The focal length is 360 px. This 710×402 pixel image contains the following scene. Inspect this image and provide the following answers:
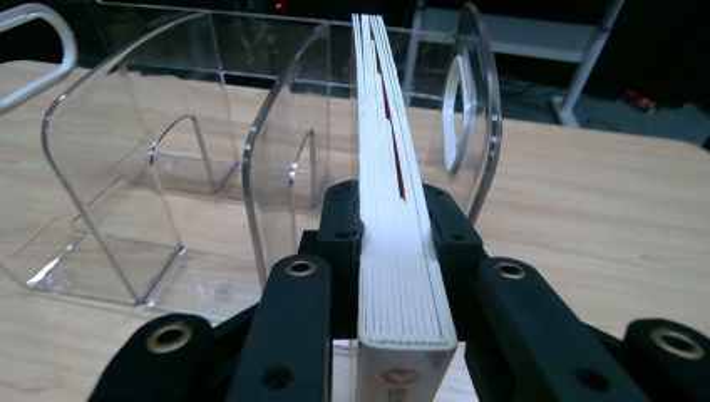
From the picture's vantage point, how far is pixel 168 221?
0.220 m

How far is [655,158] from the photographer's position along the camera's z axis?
0.346m

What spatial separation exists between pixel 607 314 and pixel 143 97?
29.1 cm

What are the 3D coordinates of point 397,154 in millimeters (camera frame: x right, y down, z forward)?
(14, -15, 116)

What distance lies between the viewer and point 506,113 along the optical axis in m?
1.652

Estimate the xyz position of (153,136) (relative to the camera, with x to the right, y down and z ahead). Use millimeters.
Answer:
(-108, -36, 195)

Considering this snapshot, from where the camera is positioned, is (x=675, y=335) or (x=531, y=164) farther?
(x=531, y=164)

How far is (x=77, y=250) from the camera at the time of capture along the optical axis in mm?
240

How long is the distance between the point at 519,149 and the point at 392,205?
299 mm

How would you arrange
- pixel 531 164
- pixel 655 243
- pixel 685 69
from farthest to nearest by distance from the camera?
1. pixel 685 69
2. pixel 531 164
3. pixel 655 243

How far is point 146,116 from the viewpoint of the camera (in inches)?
7.34

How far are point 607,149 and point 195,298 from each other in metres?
0.385

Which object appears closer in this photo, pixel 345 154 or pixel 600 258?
pixel 600 258

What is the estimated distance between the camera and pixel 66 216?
26.2 cm

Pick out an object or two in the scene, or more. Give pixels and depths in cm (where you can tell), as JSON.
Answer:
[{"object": "white book", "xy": [389, 193], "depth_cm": 9.7}, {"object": "rack", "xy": [158, 176]}]

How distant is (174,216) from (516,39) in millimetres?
1677

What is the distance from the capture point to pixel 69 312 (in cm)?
21.0

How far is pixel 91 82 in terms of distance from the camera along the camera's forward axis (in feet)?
0.489
